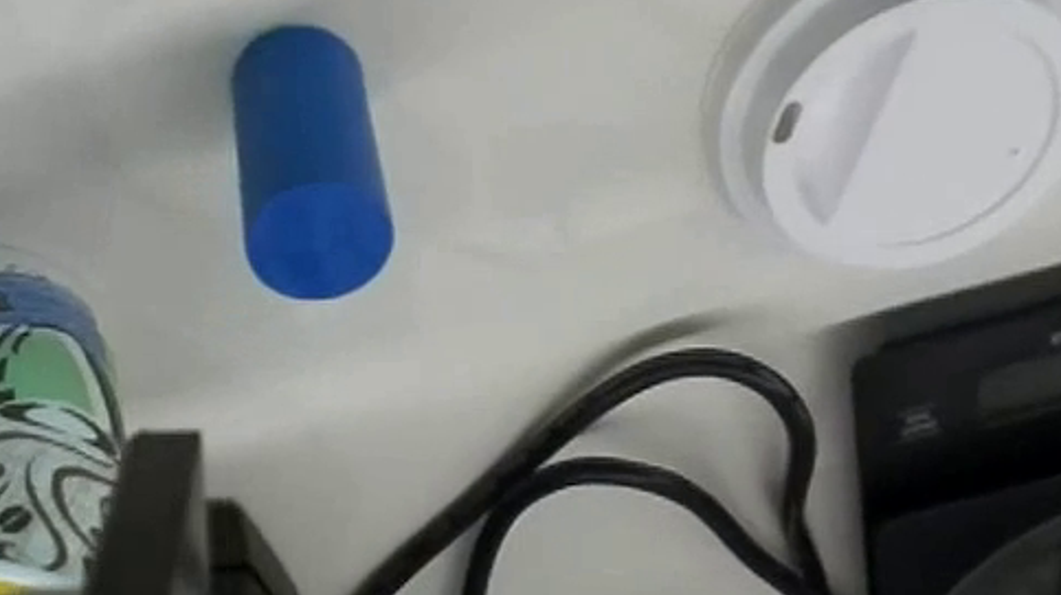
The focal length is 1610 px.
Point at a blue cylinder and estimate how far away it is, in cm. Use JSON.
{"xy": [306, 146], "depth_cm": 32.0}
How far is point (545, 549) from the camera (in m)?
0.463
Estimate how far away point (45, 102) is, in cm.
35.5
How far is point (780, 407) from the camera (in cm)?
40.9
